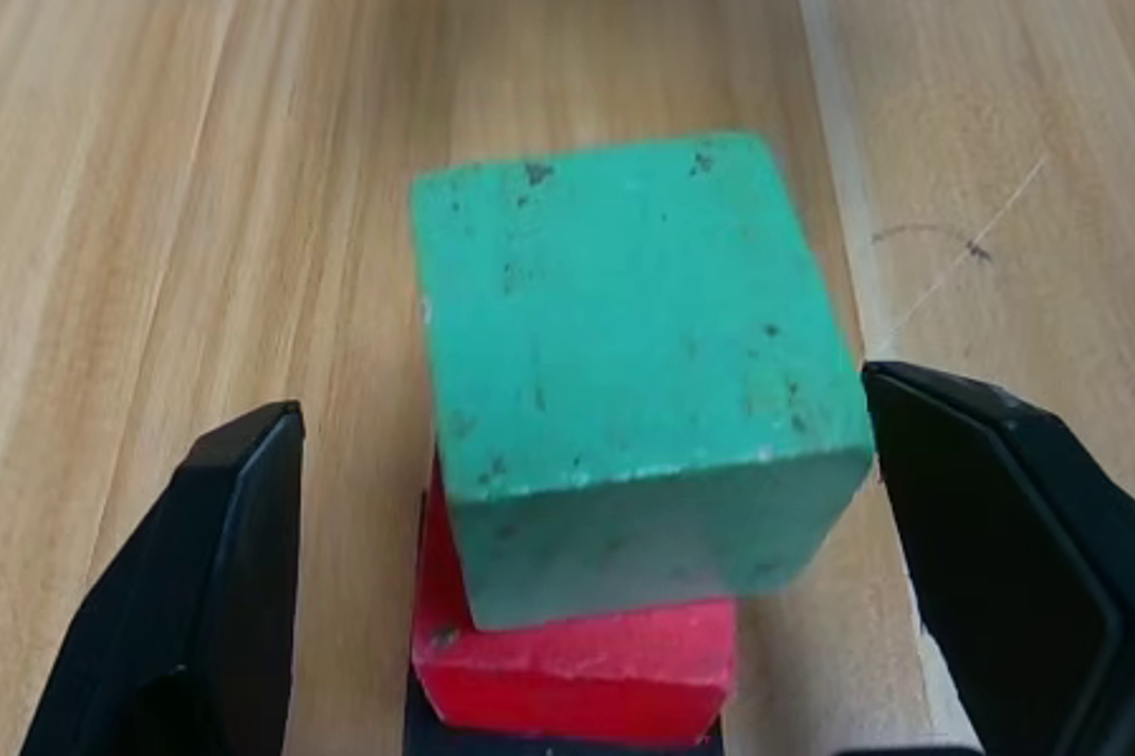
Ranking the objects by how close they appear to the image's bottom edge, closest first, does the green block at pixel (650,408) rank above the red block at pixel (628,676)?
no
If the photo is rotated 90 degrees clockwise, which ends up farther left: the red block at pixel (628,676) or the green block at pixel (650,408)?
the red block
